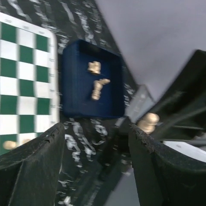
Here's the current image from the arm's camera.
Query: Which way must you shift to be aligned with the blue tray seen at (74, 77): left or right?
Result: Left
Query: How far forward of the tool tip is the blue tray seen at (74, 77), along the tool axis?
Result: 9.1 inches
